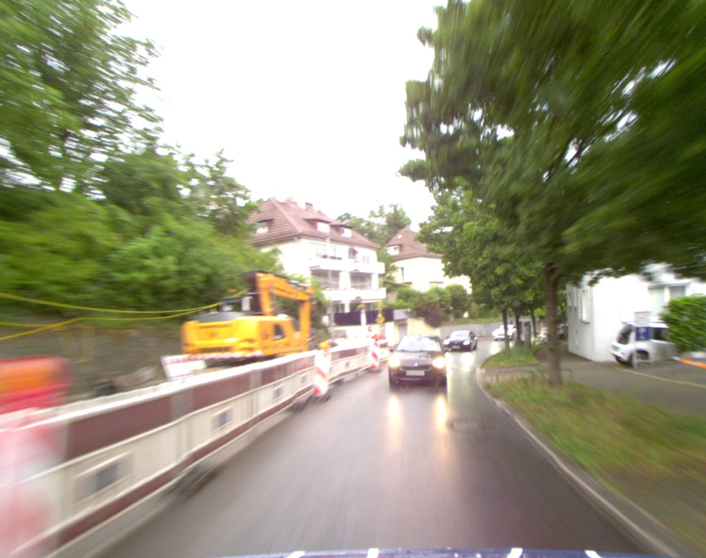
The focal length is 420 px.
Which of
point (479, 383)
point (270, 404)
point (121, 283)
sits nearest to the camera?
point (270, 404)

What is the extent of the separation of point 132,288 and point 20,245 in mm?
4174

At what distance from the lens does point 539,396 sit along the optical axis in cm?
832

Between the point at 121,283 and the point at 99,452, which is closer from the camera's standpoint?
the point at 99,452

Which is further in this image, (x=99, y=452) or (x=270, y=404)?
(x=270, y=404)

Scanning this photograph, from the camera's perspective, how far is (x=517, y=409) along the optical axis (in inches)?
303

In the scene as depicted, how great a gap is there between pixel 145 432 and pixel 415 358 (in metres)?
9.70

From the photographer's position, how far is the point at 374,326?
36911 mm

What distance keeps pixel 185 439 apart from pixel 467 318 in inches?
2097

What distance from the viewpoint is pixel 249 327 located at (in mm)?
11747

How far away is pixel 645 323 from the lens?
38.9ft

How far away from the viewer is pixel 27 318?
40.4 ft

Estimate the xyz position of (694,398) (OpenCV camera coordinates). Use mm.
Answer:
(6755, 2348, 7748)

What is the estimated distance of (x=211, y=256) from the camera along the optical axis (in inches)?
781

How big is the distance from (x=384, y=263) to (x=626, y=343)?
1356 inches

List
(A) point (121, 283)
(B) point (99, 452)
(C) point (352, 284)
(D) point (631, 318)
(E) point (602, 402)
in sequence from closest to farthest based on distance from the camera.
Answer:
(B) point (99, 452) < (E) point (602, 402) < (D) point (631, 318) < (A) point (121, 283) < (C) point (352, 284)

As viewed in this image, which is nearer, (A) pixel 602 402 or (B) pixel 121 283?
(A) pixel 602 402

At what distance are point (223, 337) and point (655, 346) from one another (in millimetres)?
12705

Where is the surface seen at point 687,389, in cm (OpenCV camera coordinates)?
(740, 242, 870)

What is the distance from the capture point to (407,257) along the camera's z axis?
5615 cm

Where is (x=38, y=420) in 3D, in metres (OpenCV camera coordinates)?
(-7.66, 3.51, 10.42)

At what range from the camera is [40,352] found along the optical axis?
1201 cm

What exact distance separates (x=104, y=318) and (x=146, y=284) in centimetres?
189
